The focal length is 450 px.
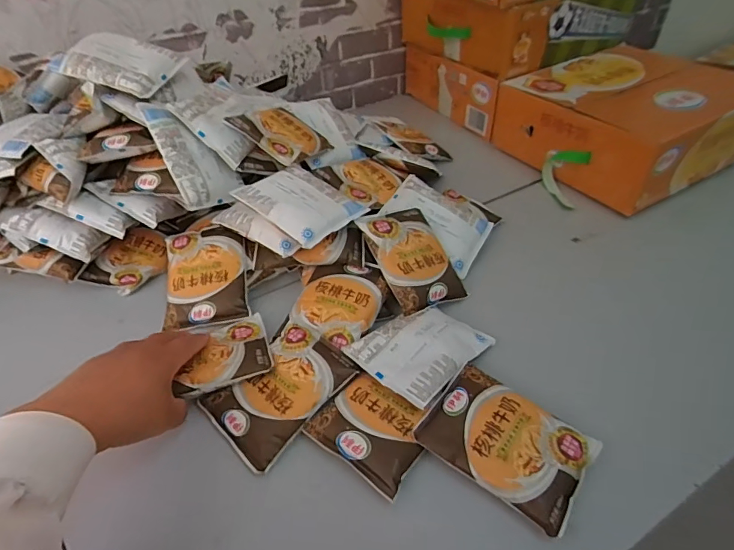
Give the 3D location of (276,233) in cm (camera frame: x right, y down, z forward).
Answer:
(-10.1, -4.6, 50.2)

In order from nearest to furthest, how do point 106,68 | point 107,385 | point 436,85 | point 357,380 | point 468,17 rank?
point 107,385
point 357,380
point 106,68
point 468,17
point 436,85

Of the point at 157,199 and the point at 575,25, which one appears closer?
the point at 157,199

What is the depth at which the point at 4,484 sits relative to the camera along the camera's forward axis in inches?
9.52

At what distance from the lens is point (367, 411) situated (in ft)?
1.318

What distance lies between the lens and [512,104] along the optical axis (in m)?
0.725

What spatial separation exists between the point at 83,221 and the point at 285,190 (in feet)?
0.781

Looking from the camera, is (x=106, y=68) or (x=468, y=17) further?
(x=468, y=17)

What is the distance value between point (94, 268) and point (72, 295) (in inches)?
1.61

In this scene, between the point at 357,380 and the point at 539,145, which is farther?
the point at 539,145

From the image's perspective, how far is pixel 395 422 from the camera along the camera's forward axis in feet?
1.286

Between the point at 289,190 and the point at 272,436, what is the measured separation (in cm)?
26.6

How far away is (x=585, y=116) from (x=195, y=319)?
22.64 inches

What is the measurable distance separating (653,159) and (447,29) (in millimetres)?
410

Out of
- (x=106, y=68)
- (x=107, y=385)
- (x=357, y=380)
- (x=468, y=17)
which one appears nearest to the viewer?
(x=107, y=385)

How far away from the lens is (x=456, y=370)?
1.417ft

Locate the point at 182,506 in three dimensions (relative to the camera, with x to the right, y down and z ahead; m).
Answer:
(-0.154, 0.193, 0.377)

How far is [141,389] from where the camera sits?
13.58 inches

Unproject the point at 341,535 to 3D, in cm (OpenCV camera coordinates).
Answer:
(-2.1, 21.3, 36.9)

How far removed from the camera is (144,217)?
0.536 metres

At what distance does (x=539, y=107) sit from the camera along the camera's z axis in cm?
68.0

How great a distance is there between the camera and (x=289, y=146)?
1.854 ft

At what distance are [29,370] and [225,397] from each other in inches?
8.97
